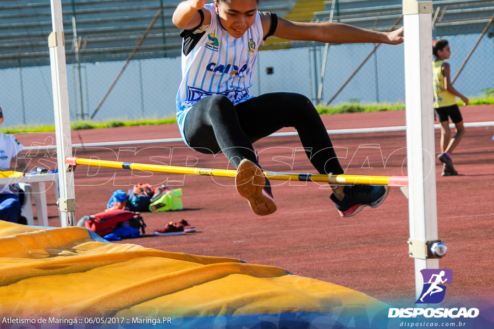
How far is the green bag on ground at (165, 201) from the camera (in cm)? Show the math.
Edges: (149, 205), (182, 203)
Actual size ≈ 31.9 cm
Size in the image = √((182 − 149)² + (205 − 203)²) = 33 px
Focal length ≈ 1260 px
Depth = focal length × actual size ÷ size in the image = 1260 × 31.9 ÷ 33 = 1218.0 cm
